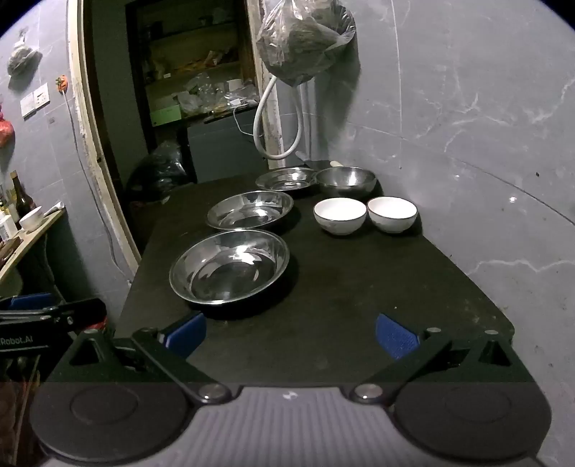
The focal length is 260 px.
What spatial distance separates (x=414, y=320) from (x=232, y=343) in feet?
0.665

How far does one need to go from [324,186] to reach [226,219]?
200mm

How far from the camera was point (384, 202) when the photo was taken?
1.467 feet

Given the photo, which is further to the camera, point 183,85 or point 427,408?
point 183,85

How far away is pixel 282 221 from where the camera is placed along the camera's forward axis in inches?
19.24

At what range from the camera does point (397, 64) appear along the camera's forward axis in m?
0.339

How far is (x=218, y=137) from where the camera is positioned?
124.5 cm

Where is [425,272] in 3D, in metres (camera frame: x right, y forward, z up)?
(0.184, 0.332, -0.034)

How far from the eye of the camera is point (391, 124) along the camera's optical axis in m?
0.424

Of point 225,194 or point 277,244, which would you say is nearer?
point 277,244

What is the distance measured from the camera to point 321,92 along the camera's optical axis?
69.3cm

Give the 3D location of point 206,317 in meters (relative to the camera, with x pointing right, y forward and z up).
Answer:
(-0.104, 0.309, -0.085)

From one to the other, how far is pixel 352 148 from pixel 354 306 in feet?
1.467

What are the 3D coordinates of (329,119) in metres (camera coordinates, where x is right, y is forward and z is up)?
(0.108, 0.701, 0.371)

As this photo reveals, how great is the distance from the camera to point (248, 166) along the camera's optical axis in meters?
1.365

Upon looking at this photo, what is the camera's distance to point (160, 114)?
1.721 m

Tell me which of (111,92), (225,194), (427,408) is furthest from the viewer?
(111,92)

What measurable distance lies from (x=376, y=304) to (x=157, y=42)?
237.8cm

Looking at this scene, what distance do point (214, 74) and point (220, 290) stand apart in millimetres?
2129

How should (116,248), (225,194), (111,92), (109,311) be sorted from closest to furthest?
(225,194) → (116,248) → (109,311) → (111,92)

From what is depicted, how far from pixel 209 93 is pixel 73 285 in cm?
173.4

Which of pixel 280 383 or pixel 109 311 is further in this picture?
pixel 109 311

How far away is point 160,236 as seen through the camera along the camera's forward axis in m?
0.496
